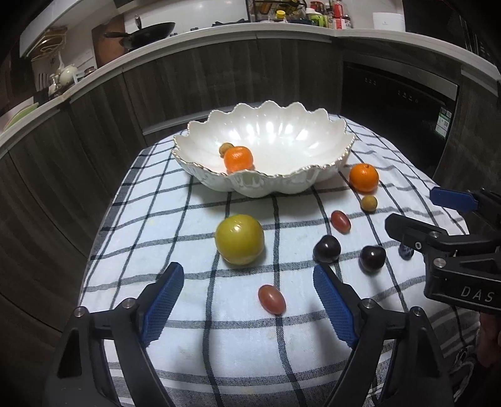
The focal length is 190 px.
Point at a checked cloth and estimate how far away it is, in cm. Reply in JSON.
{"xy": [219, 351], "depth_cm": 12.9}
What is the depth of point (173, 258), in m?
0.202
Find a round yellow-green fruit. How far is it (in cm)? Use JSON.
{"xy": [239, 236], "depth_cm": 16.4}
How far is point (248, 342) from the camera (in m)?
0.133
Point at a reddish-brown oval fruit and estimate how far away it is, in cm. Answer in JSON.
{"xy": [272, 300], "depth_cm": 14.6}
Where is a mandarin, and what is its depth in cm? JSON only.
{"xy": [364, 177], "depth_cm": 22.5}
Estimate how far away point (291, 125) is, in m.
0.358
